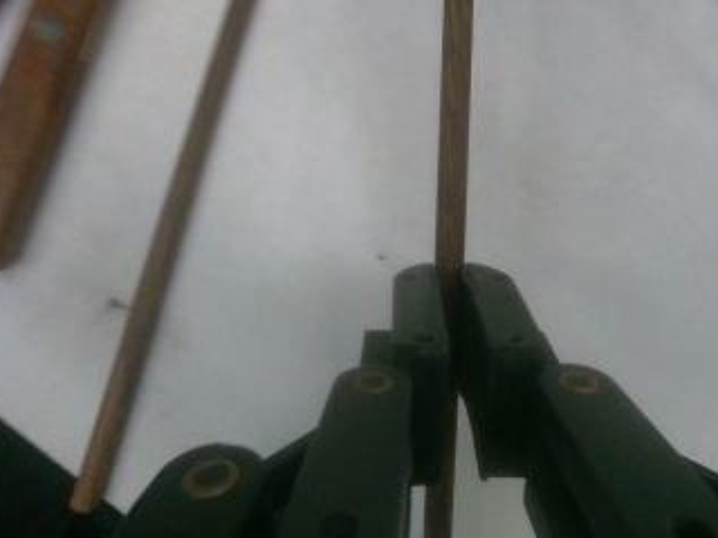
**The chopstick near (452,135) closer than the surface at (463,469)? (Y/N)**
Y

